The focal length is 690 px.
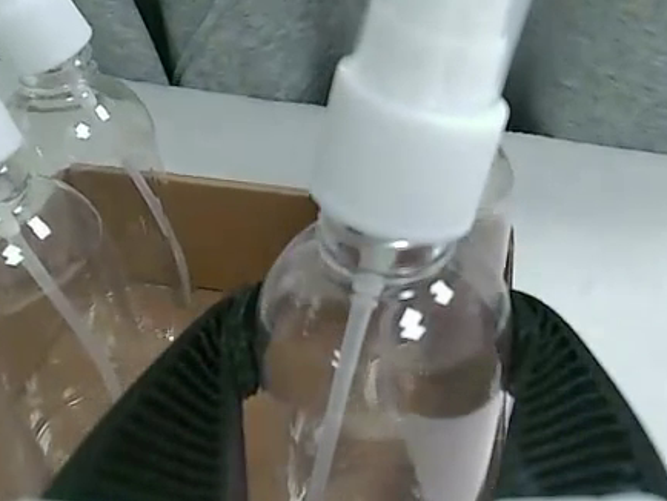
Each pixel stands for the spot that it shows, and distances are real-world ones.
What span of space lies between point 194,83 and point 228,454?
357 millimetres

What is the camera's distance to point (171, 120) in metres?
0.403

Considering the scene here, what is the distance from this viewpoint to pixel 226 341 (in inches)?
4.79

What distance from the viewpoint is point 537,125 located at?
37.5 centimetres

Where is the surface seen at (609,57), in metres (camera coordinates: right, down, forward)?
(0.136, -0.095, 0.330)

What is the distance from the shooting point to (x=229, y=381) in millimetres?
113

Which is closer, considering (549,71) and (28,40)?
(28,40)

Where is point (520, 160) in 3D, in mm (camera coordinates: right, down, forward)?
(100, -48, 362)

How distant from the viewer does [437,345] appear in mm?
111

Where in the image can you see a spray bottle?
[415, 143]

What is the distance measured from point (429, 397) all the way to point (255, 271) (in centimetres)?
15.7

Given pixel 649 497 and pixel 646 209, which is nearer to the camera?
pixel 649 497

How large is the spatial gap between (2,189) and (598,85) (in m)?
0.288

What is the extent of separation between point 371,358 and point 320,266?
1.7cm

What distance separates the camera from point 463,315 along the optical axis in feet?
0.367

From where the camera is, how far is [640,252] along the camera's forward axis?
0.995 feet

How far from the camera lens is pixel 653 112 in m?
0.341

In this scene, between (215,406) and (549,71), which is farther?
(549,71)
